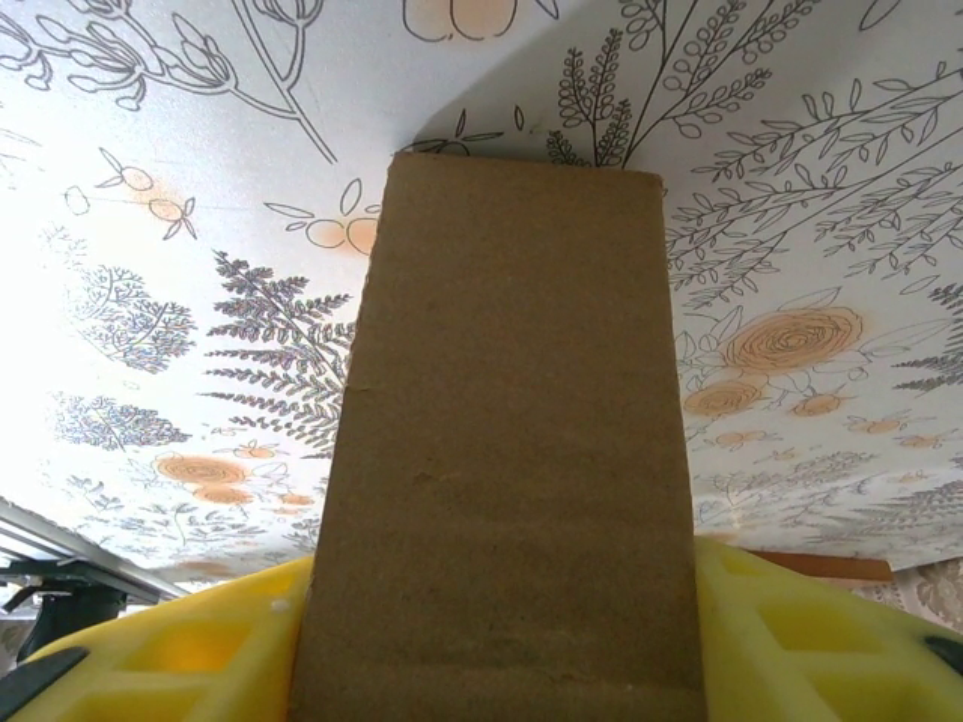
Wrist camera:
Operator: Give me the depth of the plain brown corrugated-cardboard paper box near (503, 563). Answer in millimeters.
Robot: around 78 mm
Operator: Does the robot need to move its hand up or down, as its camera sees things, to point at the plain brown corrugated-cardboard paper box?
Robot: up
